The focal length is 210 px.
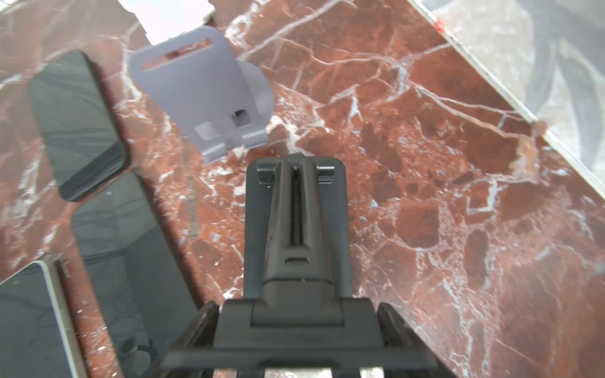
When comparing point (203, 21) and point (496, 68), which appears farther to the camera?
point (203, 21)

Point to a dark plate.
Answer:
(337, 229)

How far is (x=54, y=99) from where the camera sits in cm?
22.2

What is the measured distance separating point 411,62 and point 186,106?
19.3 centimetres

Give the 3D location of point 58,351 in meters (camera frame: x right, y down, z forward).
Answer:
(-0.188, 0.120, 0.169)

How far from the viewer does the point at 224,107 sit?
15.3cm

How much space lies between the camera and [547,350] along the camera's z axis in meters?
0.139

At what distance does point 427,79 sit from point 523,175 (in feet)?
0.333

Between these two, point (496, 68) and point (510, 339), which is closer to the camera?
point (510, 339)

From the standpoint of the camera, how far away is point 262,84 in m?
0.204

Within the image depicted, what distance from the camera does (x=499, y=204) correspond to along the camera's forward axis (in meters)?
0.159

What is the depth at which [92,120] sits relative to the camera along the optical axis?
0.211 m

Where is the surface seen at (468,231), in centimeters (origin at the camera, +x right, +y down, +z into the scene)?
(12.9, 2.8, 15.8)

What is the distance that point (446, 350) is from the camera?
14.5 cm

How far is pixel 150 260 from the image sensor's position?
0.574 feet

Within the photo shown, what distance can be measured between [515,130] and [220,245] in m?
0.253

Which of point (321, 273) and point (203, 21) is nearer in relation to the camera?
point (321, 273)

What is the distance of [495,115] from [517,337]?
0.502 feet
